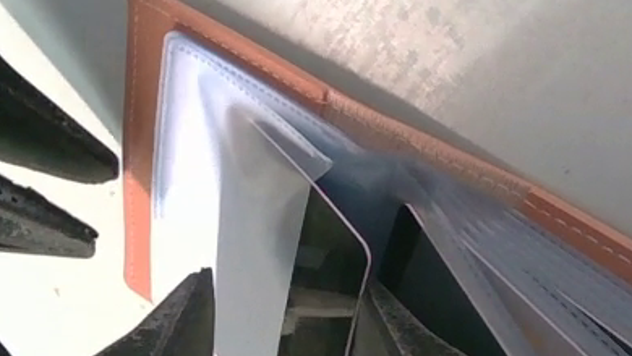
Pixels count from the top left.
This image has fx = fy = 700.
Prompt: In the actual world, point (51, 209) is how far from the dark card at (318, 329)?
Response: 0.071 meters

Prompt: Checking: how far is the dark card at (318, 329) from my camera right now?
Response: 0.157 meters

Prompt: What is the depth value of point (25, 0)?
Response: 0.198 meters

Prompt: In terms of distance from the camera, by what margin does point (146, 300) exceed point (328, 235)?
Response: 0.083 meters

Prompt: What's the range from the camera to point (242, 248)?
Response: 0.171 meters

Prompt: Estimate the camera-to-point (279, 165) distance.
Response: 0.152 meters

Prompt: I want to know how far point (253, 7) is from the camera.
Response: 0.150 meters

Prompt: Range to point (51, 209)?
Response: 0.166 meters

